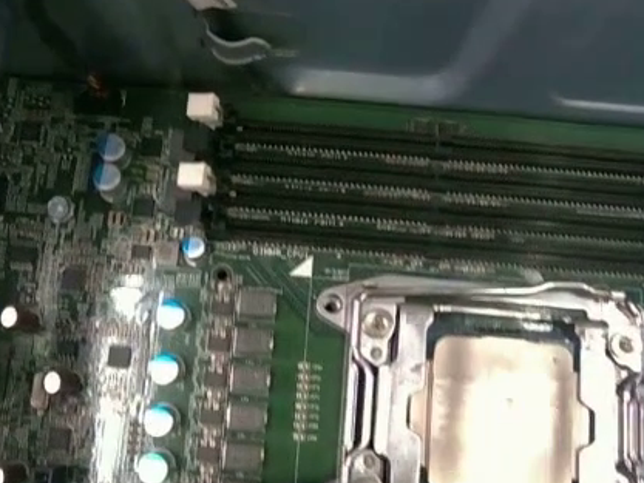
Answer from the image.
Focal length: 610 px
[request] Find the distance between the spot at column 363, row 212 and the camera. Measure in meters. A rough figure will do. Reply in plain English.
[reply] It's roughly 0.18 m from the lens.
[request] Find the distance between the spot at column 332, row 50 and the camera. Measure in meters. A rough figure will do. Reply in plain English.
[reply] It's roughly 0.18 m from the lens.
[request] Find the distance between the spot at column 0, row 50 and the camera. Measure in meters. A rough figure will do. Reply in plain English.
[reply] It's roughly 0.15 m from the lens.
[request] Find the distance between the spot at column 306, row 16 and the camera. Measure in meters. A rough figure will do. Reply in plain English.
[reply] It's roughly 0.16 m from the lens.
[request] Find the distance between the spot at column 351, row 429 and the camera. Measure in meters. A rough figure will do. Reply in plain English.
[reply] It's roughly 0.17 m from the lens.
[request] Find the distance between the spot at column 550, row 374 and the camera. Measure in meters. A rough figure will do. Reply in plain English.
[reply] It's roughly 0.17 m from the lens.
